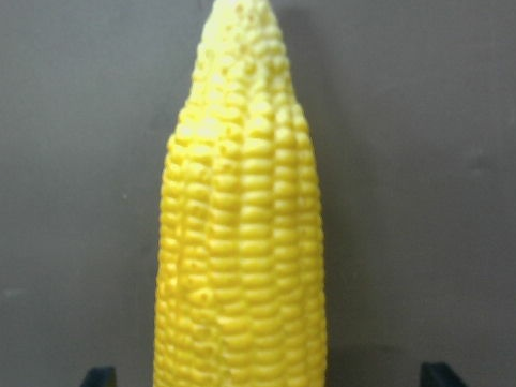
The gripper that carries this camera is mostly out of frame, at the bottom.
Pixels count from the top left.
Robot: what's my move to the corn seen at column 240, row 352 in my own frame, on all axes? Roughly is fine.

left 1 cm / up 3 cm / back 4 cm

